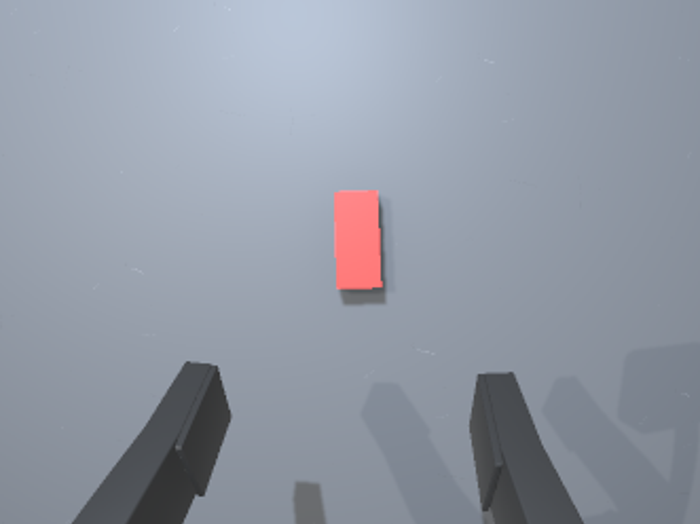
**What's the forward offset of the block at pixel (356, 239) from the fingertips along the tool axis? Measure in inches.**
Around 3.8 inches to go.

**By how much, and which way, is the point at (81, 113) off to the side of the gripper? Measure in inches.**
6.9 inches to the left, more or less.

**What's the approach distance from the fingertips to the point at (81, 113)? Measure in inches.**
Something like 5.5 inches.

